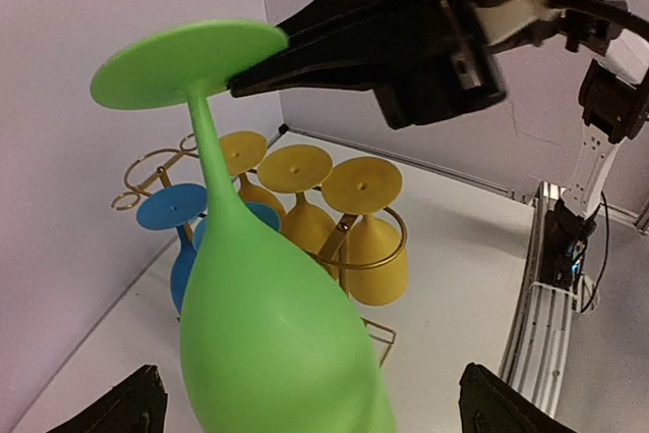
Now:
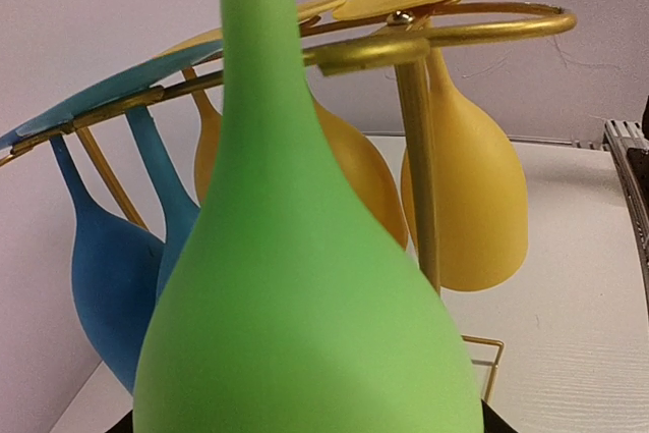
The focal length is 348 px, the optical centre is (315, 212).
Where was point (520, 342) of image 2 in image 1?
[410, 334]
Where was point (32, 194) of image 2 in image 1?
[84, 173]
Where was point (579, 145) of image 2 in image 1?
[513, 194]
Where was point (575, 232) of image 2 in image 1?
[476, 268]
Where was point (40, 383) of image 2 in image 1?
[71, 314]
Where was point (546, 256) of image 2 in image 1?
[448, 280]
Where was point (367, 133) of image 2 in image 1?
[347, 143]
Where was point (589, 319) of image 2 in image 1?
[462, 331]
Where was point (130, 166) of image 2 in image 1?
[158, 152]
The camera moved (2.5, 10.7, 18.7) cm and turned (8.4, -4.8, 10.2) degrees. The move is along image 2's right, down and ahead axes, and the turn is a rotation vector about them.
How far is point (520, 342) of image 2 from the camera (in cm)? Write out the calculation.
Match in image 1: (410, 334)
Lens distortion: too large to triangulate
Estimated depth ≈ 31.0 cm
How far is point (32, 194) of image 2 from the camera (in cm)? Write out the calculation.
Match in image 1: (84, 173)
Lens distortion: too large to triangulate
Estimated depth ≈ 37.0 cm
